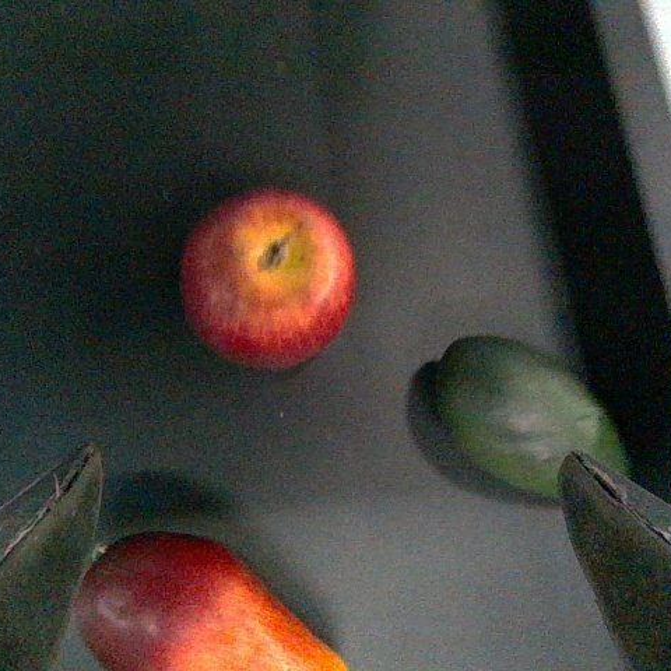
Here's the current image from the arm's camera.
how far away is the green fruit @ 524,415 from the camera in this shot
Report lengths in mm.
About 232 mm.
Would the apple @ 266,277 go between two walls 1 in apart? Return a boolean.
False
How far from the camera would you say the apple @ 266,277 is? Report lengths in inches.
About 8.6 in.
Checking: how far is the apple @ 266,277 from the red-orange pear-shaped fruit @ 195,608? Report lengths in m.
About 0.127 m.
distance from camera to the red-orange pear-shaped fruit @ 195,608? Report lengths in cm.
About 20.5 cm.
